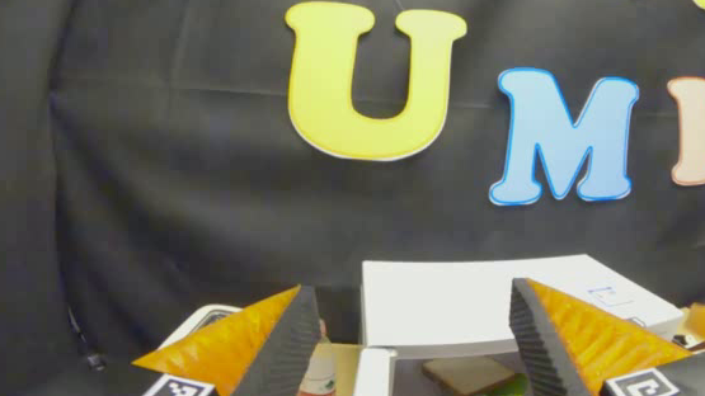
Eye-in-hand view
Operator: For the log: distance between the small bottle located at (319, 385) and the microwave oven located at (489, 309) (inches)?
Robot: Approx. 11.0 in
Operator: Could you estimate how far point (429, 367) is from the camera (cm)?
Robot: Approx. 63.9 cm
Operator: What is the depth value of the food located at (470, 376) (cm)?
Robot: Approx. 60.6 cm
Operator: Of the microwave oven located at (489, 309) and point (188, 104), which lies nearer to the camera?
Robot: The microwave oven located at (489, 309)
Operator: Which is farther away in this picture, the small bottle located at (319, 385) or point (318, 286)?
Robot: Point (318, 286)
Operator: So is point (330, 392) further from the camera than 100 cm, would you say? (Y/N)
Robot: N
